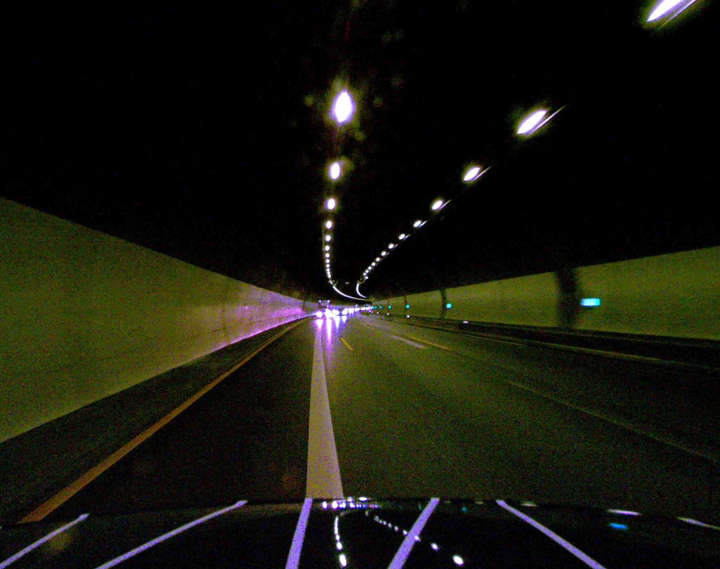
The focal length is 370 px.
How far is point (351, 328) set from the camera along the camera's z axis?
2535 centimetres

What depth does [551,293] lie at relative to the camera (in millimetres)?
22230

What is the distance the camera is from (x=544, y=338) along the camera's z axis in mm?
13072

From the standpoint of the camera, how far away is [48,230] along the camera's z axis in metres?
4.90

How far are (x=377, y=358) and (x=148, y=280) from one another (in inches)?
268

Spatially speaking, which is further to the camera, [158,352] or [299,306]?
[299,306]

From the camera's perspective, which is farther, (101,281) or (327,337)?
(327,337)

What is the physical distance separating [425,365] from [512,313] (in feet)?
58.7

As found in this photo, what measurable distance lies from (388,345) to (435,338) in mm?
3075

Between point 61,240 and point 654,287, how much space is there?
1888cm

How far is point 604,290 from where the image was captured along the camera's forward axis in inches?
722

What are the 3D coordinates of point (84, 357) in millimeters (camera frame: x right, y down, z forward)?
(-4818, 1258, 5828)

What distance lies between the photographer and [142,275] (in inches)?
313

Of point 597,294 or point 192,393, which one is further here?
point 597,294

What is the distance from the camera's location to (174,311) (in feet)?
33.0

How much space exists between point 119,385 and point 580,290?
20.2 metres

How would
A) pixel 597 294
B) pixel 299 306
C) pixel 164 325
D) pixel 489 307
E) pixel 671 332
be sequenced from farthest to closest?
1. pixel 299 306
2. pixel 489 307
3. pixel 597 294
4. pixel 671 332
5. pixel 164 325

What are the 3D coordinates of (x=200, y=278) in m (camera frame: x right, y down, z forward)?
(-5.43, -0.21, 11.95)

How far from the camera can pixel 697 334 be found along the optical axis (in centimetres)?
1392

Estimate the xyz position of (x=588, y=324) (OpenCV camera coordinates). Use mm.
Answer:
(10332, 1957, 18917)

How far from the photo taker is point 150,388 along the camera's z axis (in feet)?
24.2

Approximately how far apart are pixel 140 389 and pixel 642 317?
17878 mm

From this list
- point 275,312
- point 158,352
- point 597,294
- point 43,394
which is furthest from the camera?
point 275,312
